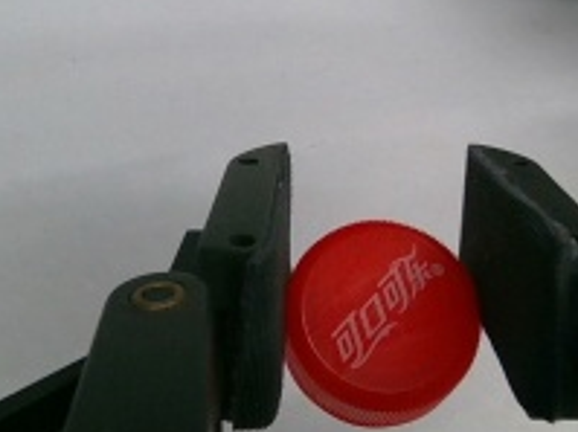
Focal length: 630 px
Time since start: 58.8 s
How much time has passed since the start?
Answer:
58.8 seconds
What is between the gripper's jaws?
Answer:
A round red cap with white writing is between the jaws.
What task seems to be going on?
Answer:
The gripper seems to be grasping a red bottle cap.
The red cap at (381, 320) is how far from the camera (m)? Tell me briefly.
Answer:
Roughly 0.095 meters from the viewpoint.
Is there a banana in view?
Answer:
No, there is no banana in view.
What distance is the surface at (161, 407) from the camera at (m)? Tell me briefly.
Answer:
Looks like 0.060 meters.
